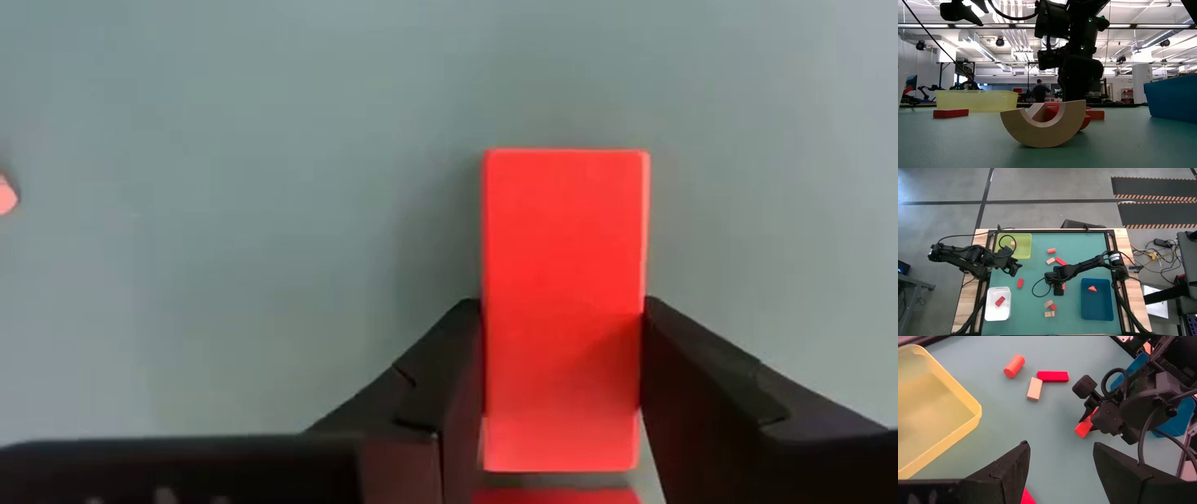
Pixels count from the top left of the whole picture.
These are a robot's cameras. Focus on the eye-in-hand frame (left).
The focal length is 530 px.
Input: Give the true size of the flat orange-red bar at pixel [564, 297] along its longest axis. Report lengths in mm. Roughly is fine.
Output: approximately 59 millimeters
Input: Is the flat orange-red bar at pixel [564, 297]'s width under 50 millimeters? Return a boolean.
Output: true
